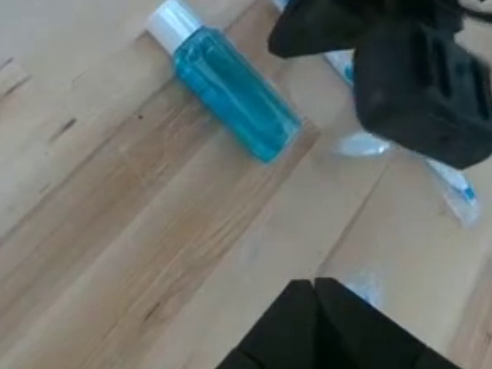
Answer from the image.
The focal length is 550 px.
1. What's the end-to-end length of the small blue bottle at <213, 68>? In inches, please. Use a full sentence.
At full length, the small blue bottle at <213, 68> measures close to 3.6 inches.
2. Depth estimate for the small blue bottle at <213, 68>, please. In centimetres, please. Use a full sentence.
Relative to the camera, the small blue bottle at <213, 68> sits at a depth of 26.9 centimetres.
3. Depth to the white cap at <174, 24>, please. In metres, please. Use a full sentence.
From where the picture was taken, the white cap at <174, 24> is about 0.265 metres away.
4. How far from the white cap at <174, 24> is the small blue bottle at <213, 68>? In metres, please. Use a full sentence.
The real-world distance between the small blue bottle at <213, 68> and the white cap at <174, 24> is approximately 0.028 metres.
